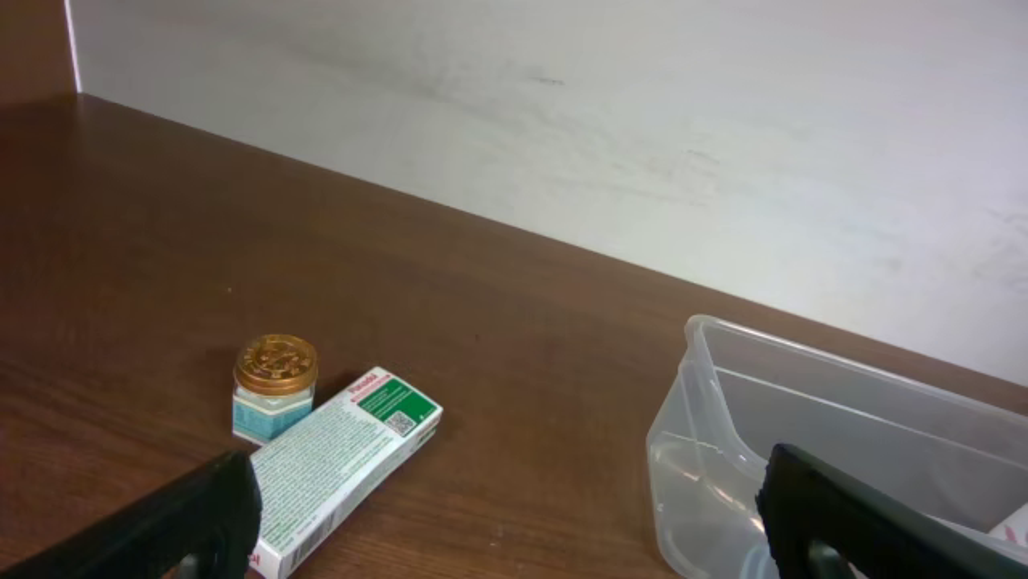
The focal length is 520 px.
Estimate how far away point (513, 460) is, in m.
0.32
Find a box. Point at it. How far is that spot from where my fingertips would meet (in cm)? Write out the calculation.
Where the fingertips would meet: at (510, 476), depth: about 9.5 cm
Box: at (323, 465), depth: about 24.8 cm
Ahead = object depth - fingertip depth = 24.8 - 9.5 = 15.3 cm
Right of the fingertips: about -9.1 cm
Down from the fingertips: about 5.0 cm
Distance = sqrt(ahead^2 + right^2 + down^2) = sqrt(15.3^2 + (-9.1)^2 + 5.0^2) = 18.5 cm
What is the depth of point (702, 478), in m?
0.28
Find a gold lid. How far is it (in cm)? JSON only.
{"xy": [277, 362], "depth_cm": 26.6}
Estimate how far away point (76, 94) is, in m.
0.61
